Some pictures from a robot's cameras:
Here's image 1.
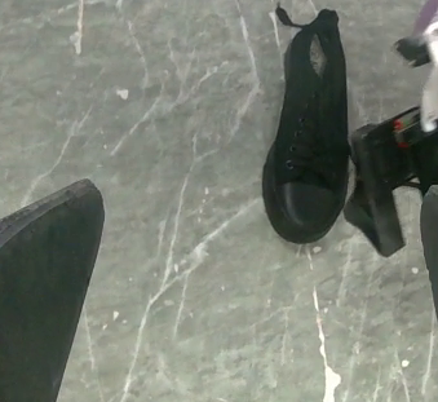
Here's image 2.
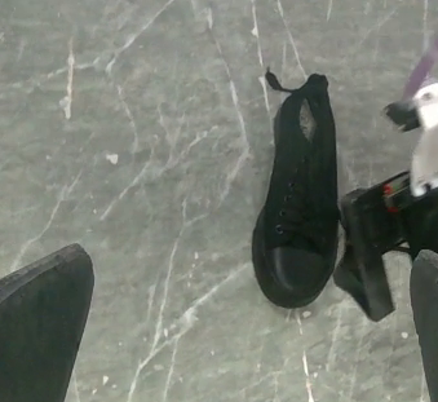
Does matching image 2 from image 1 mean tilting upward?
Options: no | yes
yes
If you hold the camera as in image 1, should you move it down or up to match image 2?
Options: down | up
up
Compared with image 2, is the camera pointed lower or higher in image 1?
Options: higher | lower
lower
